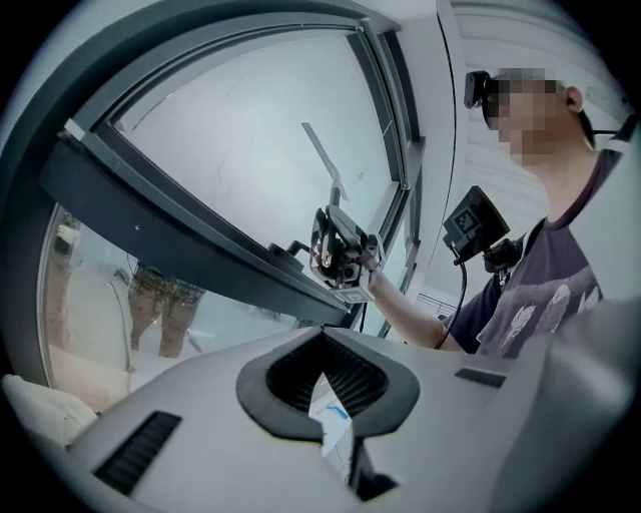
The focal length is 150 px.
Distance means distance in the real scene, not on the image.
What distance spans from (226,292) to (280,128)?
0.345 m

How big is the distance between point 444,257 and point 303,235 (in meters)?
2.924

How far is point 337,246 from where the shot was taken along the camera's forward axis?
0.299 meters

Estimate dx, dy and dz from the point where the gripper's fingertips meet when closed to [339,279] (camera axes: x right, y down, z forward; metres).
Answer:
(0.025, -0.009, 0.170)

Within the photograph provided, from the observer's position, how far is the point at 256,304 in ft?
0.908

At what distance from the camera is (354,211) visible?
0.589m

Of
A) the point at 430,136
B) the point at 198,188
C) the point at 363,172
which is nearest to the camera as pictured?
the point at 198,188

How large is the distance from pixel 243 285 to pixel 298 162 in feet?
0.979

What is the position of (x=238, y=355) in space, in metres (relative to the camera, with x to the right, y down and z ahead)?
(-0.044, 0.053, 0.066)

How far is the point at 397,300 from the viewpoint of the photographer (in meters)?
0.308

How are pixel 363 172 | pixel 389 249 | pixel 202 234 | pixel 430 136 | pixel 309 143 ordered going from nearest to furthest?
pixel 202 234
pixel 309 143
pixel 363 172
pixel 389 249
pixel 430 136

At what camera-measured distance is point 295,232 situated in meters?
0.387

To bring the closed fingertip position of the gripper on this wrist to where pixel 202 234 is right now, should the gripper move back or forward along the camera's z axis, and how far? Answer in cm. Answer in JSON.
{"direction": "forward", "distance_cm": 5.9}

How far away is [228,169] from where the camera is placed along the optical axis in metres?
0.224

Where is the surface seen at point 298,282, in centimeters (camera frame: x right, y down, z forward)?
(-5.2, 6.2, 34.5)

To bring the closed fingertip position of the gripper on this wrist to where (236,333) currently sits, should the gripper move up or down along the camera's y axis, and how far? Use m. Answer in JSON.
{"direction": "down", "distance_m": 0.156}

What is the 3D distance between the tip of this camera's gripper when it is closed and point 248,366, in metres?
0.067

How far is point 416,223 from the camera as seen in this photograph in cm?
194.5

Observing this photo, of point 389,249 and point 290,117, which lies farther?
point 389,249

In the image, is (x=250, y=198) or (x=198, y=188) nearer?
(x=198, y=188)

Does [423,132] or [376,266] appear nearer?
[376,266]

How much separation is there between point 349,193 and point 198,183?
461mm

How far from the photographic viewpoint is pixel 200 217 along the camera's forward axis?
0.174 m

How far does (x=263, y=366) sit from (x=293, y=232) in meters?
0.342

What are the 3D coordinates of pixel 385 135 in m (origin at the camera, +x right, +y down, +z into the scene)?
(0.304, -0.571, 0.582)

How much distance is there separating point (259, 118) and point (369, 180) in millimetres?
514

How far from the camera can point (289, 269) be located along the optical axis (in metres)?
0.333
